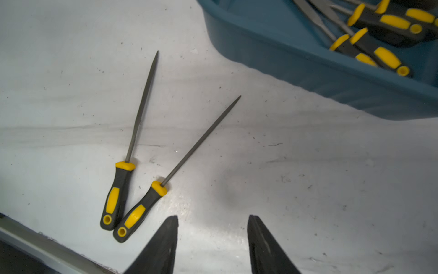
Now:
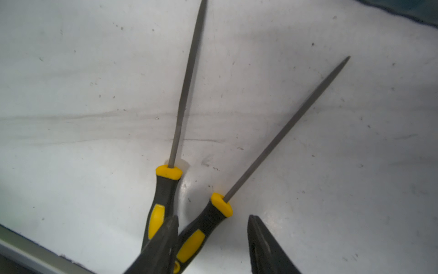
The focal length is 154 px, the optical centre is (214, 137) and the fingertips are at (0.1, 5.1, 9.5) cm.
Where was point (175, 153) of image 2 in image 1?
[131, 153]
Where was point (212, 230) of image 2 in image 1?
[152, 206]
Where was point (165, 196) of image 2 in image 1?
[121, 182]
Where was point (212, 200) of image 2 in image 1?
[153, 185]
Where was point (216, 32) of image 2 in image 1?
[162, 77]
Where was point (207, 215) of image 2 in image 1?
[149, 195]
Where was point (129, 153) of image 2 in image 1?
[99, 154]
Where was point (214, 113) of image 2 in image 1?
[159, 127]
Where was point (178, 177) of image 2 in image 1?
[131, 169]
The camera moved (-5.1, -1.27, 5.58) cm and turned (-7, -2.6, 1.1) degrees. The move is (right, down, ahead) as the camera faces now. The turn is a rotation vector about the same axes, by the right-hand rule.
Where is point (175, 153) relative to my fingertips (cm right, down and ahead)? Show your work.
In image 1: (131, 153)
Lens distortion: small
Corrected for the turn = (131, 153) rotated by (7, 2.6, -1.1) degrees = (140, 135)
Disparity in x = 140 - 175 = -35 px
Pixels from centre = 140 - 214 = -74 px
Depth = (focal length · move right - pixels from centre · move ahead) / disparity = (154 · (-5.1) - (-74) · 5.58) / (-35) = (-785.4 - (-412.92)) / (-35) = -372.48 / (-35) = 10.6 cm
Right of the camera = (x - centre x) · depth / focal length = (175 - 214) · 10.6 / 154 = -2.7 cm
Down from the camera = (y - centre y) · depth / focal length = (153 - 137) · 10.6 / 154 = 1.1 cm
Offset = (right, down, depth) - fingertips = (-2.7, 1.1, 10.6) - (0.1, 5.1, 9.5) = (-2.8, -4.0, 1.1) cm
Between the fingers? no
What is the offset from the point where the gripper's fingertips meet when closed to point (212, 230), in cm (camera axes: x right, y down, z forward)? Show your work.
In image 1: (152, 206)
Lens distortion: small
Corrected for the turn = (152, 206) rotated by (7, 2.6, -1.1) degrees = (164, 185)
Disparity in x = 164 - 212 = -48 px
Pixels from centre = 164 - 214 = -50 px
Depth = (focal length · move right - pixels from centre · move ahead) / disparity = (154 · (-5.1) - (-50) · 5.58) / (-48) = (-785.4 - (-279)) / (-48) = -506.4 / (-48) = 10.5 cm
Right of the camera ≈ -0.1 cm
Down from the camera ≈ 5.9 cm
Offset = (right, down, depth) - fingertips = (-0.1, 5.9, 10.5) - (0.1, 5.1, 9.5) = (-0.2, 0.8, 1.0) cm
Between the fingers? maybe
